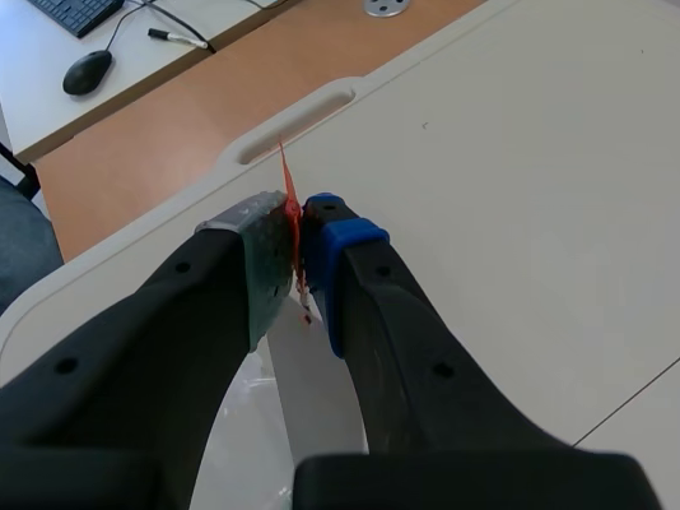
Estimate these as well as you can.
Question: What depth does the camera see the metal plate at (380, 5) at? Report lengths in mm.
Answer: 788 mm

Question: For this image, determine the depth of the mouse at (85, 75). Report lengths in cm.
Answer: 81.7 cm

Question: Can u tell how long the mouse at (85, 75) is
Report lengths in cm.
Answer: 10.1 cm

